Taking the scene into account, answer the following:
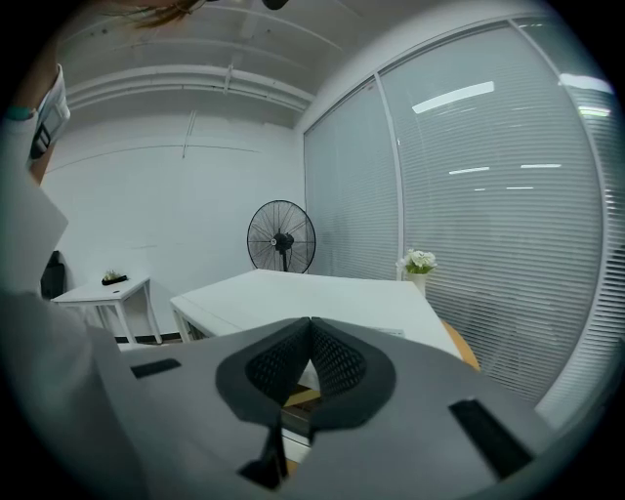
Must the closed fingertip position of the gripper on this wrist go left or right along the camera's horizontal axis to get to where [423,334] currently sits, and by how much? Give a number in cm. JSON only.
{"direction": "right", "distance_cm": 12.6}

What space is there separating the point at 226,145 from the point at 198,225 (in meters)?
0.954

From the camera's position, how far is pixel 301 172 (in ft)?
5.464

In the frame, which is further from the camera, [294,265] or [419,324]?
[294,265]

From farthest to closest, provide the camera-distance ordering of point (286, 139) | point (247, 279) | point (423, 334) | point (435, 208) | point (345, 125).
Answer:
point (286, 139)
point (345, 125)
point (435, 208)
point (247, 279)
point (423, 334)

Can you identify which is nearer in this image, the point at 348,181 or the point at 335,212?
the point at 348,181

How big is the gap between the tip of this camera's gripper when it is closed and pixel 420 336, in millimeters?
129

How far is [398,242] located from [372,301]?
0.735 meters

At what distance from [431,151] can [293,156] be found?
165.3 centimetres

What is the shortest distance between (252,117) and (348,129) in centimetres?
134.6

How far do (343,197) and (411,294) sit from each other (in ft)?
3.525

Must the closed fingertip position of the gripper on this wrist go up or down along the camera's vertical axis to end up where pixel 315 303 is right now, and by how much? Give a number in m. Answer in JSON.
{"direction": "down", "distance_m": 0.036}

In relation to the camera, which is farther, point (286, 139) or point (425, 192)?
point (286, 139)

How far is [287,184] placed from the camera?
5.791ft

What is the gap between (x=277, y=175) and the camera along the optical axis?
1.698 meters

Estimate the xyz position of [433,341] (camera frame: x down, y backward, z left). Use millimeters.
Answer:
(98, -111, -122)

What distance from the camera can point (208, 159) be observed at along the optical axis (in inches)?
50.26

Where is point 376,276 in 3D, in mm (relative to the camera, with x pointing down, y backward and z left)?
(216, -976, -438)

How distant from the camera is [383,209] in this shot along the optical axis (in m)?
0.891

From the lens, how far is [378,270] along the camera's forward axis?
3.149 feet

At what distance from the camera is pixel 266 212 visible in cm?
133.1

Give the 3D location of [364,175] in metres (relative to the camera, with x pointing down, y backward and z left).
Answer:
(-0.512, -0.976, -0.367)

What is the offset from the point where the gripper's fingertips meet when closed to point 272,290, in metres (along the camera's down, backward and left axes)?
(0.032, -0.164, 0.071)

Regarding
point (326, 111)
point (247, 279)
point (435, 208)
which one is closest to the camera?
point (247, 279)

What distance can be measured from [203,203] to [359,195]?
1.521 m

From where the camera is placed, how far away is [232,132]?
137.1cm

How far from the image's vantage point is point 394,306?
7.65 inches
